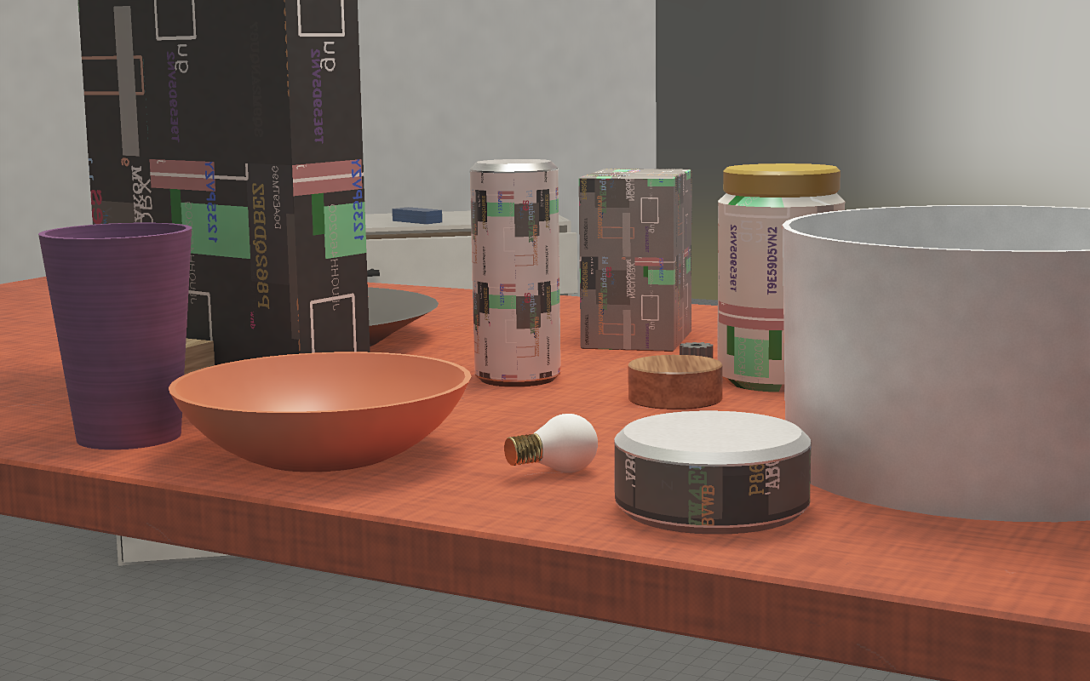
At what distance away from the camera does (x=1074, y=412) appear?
654 mm

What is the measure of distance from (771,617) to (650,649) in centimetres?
179.3

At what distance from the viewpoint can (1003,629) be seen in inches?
21.96

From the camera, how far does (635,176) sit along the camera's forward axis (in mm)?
1047

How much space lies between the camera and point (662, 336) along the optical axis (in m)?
1.055

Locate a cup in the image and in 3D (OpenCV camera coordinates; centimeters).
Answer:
[120,327], at (-21.4, -0.7, 79.5)

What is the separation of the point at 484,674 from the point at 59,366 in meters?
1.337

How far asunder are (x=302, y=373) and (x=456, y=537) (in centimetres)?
21.9

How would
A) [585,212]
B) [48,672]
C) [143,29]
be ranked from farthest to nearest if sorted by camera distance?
[48,672], [585,212], [143,29]

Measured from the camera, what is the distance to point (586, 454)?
742 mm

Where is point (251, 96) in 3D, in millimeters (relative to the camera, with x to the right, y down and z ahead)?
(-161, -134, 865)

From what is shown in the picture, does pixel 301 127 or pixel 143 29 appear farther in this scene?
pixel 143 29

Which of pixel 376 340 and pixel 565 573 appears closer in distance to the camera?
pixel 565 573

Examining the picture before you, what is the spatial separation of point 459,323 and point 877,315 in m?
0.544

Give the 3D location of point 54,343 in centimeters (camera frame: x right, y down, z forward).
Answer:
(-34.9, 0.2, 112.3)

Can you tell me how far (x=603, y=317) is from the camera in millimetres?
1063

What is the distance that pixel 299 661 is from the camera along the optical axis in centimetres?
232.8

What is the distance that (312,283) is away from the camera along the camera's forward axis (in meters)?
0.875

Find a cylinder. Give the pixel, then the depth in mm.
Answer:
(675, 381), 880 mm
